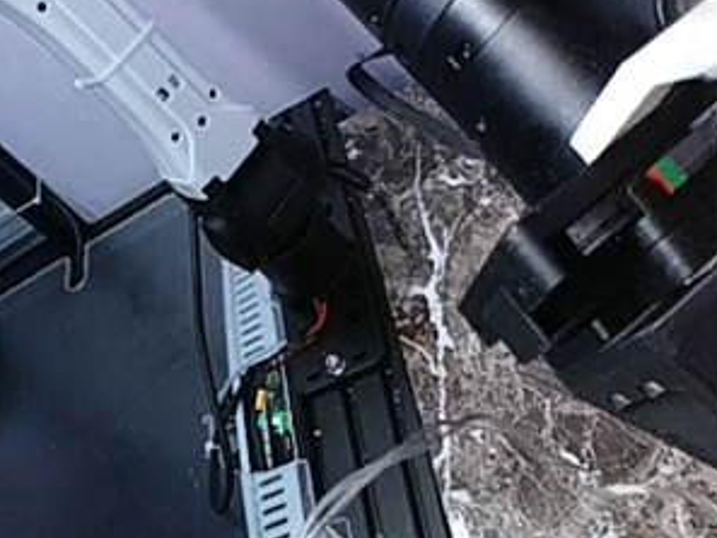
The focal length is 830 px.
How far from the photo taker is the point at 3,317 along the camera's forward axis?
801mm

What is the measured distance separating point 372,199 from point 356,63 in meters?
0.164

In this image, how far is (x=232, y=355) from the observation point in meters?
0.617

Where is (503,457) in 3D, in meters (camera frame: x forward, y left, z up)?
(0.472, -0.086, -0.109)

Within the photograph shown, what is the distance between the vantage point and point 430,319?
0.554 m

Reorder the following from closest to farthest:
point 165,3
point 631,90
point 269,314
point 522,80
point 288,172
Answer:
point 631,90 < point 522,80 < point 288,172 < point 269,314 < point 165,3

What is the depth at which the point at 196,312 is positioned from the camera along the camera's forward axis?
66.3 centimetres

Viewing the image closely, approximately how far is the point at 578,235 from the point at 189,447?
1.592ft

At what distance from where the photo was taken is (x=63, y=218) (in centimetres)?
77.9

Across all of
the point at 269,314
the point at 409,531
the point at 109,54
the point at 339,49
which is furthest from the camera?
the point at 339,49

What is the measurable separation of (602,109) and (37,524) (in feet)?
1.972

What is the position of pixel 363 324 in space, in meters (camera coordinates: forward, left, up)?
(0.570, -0.003, -0.038)

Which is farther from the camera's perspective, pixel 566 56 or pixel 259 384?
pixel 259 384

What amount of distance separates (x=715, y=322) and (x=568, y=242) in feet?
0.101

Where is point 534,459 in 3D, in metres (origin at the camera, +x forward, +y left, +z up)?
(0.461, -0.103, -0.108)

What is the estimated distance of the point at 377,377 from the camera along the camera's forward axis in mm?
546

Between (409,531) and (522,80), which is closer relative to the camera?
(522,80)

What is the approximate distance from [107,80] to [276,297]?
0.241m

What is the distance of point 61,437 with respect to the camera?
654 mm

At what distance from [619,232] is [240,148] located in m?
0.374

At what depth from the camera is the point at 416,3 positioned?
172mm

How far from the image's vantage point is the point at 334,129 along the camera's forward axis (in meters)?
0.719

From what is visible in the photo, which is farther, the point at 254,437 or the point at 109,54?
the point at 254,437
